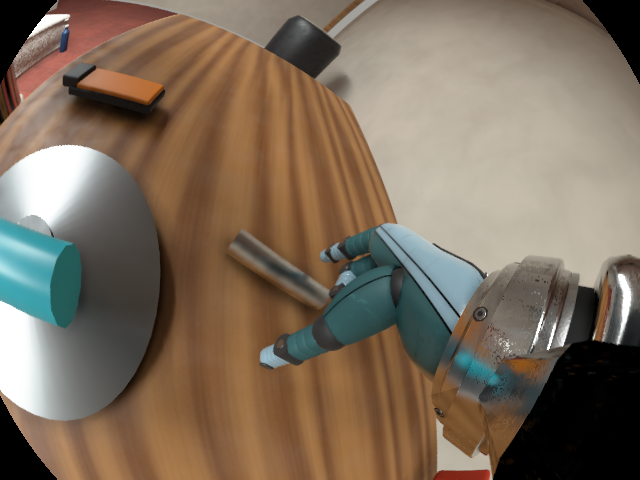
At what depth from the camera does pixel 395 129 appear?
1068mm

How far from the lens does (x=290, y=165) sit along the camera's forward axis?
0.25 meters

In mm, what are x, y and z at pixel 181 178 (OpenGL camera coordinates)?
(-114, 50, -145)

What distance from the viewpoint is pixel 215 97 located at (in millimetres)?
208

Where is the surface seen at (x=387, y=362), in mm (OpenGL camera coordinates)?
(80, -146, -217)

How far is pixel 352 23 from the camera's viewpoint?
1856mm

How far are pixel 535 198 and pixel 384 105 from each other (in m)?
1.06

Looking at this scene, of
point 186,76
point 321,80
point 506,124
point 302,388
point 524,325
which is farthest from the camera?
point 321,80

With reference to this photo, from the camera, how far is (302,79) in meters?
0.44

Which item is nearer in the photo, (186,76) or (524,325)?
(524,325)

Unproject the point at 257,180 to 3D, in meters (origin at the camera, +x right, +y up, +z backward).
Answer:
(-0.063, 0.060, -0.203)

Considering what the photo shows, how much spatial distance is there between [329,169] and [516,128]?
91.8 cm

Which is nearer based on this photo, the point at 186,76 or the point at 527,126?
the point at 186,76

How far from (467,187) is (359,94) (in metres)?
1.18

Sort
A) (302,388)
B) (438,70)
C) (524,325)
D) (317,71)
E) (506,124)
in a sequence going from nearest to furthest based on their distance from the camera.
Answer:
1. (524,325)
2. (302,388)
3. (506,124)
4. (438,70)
5. (317,71)

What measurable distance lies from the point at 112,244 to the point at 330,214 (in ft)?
0.74

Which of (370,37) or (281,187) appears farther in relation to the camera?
(370,37)

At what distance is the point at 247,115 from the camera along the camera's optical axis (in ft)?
0.77

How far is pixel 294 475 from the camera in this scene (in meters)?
0.09

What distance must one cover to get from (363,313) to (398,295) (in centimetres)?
1.5

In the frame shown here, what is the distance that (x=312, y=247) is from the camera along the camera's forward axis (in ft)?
0.71

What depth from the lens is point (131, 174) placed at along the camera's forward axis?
0.374 feet

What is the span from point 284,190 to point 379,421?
277mm
